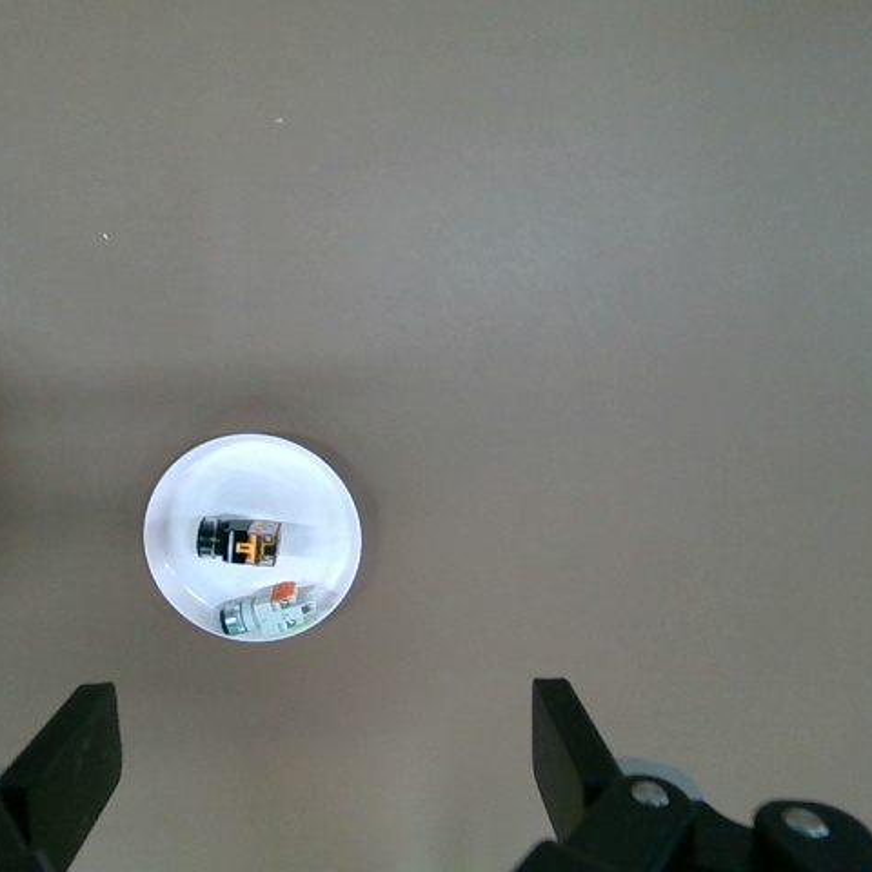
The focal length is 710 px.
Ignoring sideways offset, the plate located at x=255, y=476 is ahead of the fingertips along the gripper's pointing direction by 0.44 metres.
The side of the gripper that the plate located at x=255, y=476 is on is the left.
